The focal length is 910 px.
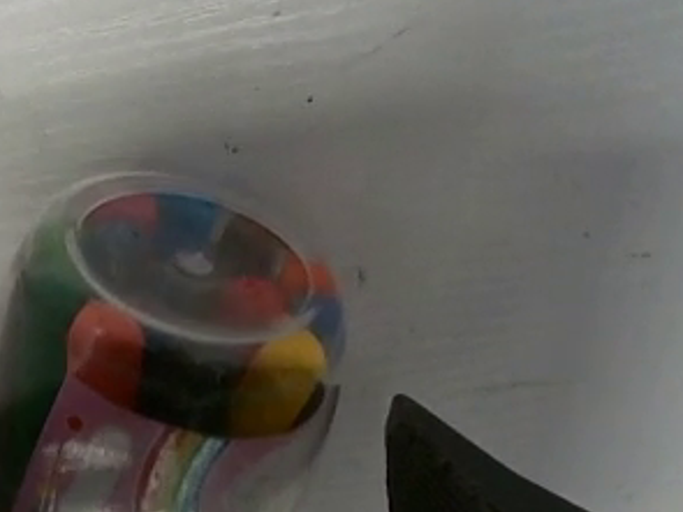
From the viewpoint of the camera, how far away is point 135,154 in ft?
0.44

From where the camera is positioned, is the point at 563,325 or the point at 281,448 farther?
the point at 563,325

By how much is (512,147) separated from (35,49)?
2.71 inches

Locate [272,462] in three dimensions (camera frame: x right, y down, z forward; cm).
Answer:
(-0.9, 2.5, 11.0)

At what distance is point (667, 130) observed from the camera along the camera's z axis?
131mm

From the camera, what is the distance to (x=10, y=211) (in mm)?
139

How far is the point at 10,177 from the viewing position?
13.6cm

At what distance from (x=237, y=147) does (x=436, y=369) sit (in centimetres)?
4.9

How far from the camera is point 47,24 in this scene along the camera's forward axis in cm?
12.5

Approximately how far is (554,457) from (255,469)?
0.224 ft

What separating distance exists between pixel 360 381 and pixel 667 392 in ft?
0.16

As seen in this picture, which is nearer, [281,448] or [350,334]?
[281,448]

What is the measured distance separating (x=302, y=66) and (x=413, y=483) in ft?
0.20

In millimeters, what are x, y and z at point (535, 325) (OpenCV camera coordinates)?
(30, 11, 146)

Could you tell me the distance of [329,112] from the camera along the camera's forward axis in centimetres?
13.1

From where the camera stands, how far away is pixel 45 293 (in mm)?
102

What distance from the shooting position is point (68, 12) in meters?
0.12

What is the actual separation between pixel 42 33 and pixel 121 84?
0.01 meters

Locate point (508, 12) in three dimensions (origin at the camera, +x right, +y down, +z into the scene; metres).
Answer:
(0.021, -0.031, 0.124)

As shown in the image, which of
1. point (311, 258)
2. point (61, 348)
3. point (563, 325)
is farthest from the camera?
point (563, 325)

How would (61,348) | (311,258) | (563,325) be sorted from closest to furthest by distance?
(61,348) < (311,258) < (563,325)

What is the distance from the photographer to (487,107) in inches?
5.11

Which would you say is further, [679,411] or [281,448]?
[679,411]
